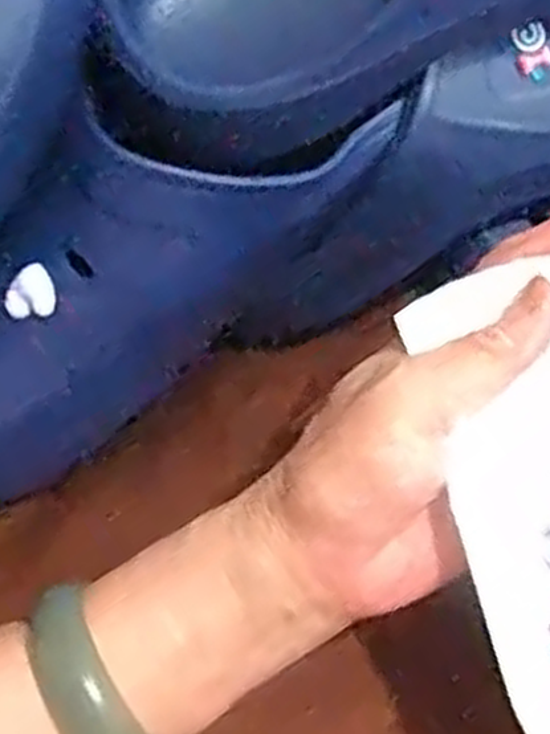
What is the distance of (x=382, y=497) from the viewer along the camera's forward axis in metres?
0.303

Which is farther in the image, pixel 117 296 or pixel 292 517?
pixel 117 296

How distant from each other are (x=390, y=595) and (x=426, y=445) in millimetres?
52

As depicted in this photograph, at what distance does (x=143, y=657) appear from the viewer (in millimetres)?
321

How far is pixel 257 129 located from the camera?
0.361 meters

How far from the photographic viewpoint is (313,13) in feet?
1.189

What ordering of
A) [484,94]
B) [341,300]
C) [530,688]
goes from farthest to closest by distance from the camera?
[341,300], [484,94], [530,688]

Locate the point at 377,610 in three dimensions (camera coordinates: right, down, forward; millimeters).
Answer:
(31, 73, 324)

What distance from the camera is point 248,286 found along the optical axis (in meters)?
0.400

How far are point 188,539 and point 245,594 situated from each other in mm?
23

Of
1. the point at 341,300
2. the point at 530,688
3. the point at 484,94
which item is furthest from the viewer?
the point at 341,300

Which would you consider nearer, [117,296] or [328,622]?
[328,622]

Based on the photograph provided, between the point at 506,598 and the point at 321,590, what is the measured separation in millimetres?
55

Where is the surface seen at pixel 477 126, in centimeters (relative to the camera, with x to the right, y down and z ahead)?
(7.5, -8.8, 37.6)

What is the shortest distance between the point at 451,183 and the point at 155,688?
0.206m

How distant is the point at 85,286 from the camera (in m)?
0.377

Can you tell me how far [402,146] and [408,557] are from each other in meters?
0.149

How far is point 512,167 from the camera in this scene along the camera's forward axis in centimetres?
39.1

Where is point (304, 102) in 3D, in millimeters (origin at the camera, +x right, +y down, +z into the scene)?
(10, -93, 360)

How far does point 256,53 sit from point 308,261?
0.274 feet

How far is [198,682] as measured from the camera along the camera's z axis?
32.5 centimetres

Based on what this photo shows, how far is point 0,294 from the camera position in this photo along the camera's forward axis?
366 mm
